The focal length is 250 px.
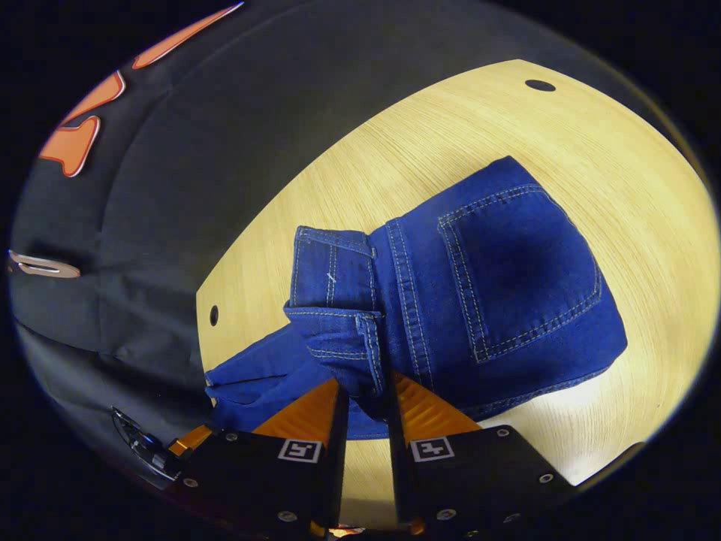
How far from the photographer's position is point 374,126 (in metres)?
0.356

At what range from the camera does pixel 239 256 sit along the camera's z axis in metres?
0.477

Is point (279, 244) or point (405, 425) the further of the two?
point (279, 244)

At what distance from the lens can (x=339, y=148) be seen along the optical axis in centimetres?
38.3

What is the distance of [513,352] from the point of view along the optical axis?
126 millimetres

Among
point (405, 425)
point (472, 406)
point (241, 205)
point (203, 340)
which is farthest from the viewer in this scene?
point (203, 340)

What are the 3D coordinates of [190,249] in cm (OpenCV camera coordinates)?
(-36.3, -5.3, 41.9)

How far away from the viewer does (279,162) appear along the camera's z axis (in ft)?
1.154

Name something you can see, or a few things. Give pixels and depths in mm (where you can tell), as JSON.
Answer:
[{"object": "pocket panel", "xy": [516, 278], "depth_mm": 140}, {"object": "waist", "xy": [336, 330]}]

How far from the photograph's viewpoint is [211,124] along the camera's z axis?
21.7 centimetres

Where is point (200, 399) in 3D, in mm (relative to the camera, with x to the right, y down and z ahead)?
(-648, 583, 673)

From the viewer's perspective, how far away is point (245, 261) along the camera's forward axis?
455 millimetres

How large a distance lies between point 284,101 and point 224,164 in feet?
0.462

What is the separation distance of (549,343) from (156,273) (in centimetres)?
67.4

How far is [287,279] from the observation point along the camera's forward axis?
366mm

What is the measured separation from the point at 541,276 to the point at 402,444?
14.1 cm

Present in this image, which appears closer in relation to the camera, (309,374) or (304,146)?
(309,374)

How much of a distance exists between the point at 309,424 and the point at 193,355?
0.958 metres
